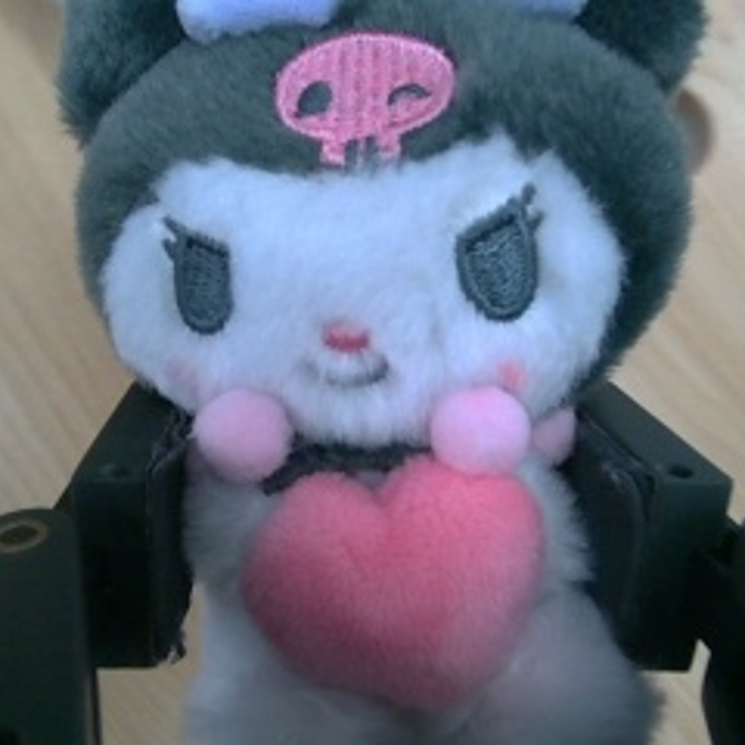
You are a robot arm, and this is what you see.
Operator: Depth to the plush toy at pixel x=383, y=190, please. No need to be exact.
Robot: 3 in
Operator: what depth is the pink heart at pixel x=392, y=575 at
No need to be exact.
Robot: 3 in
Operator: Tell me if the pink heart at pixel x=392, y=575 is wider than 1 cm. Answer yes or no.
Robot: yes
